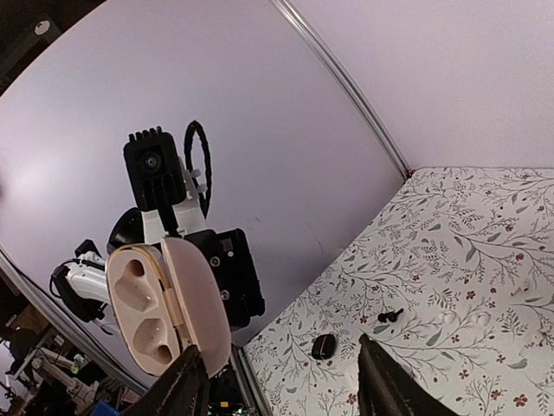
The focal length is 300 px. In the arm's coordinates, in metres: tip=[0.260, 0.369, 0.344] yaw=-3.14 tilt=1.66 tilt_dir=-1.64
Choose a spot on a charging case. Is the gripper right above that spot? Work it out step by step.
Charging case: pixel (166, 298)
Spot straight below the gripper: below the image
Offset right in the image ≈ -0.019 m
Offset up in the image ≈ 0.006 m
Image right, in the arm's axes = (cos(yaw), sin(yaw)) = (cos(-3.14), sin(-3.14)) = (-1.000, -0.002)
Image up, in the arm's axes = (-sin(yaw), cos(yaw)) = (0.002, -1.000)
Move = offset right * image right + offset up * image up = -0.019 * (-1.000, -0.002) + 0.006 * (0.002, -1.000) = (0.019, -0.006) m
Target = tip + move = (0.260, 0.369) + (0.019, -0.006) = (0.279, 0.363) m
Length of the move = sqrt(0.019^2 + (-0.006)^2) = 0.01992 m
Lined up (within 0.02 m)? 0.01992 < 0.02, so yes
